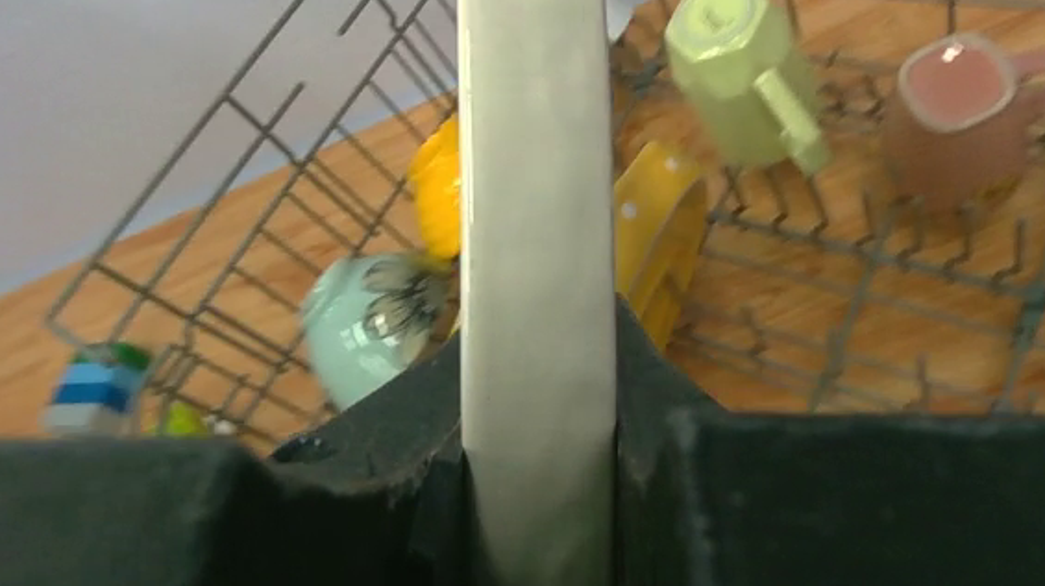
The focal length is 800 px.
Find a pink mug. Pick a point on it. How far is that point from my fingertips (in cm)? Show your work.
Where the fingertips would meet: at (559, 302), depth ≈ 14.9 cm
Pink mug: at (960, 109), depth ≈ 38.1 cm
Ahead = object depth - fingertip depth = 38.1 - 14.9 = 23.2 cm
Right of the fingertips ≈ 18.4 cm
Down from the fingertips ≈ -6.4 cm
Straight-line distance = √(ahead² + right² + down²) = √(23.2² + 18.4² + (-6.4)²) = 30.3 cm
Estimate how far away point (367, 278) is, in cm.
49.9
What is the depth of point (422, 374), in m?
0.100
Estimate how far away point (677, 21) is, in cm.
47.9
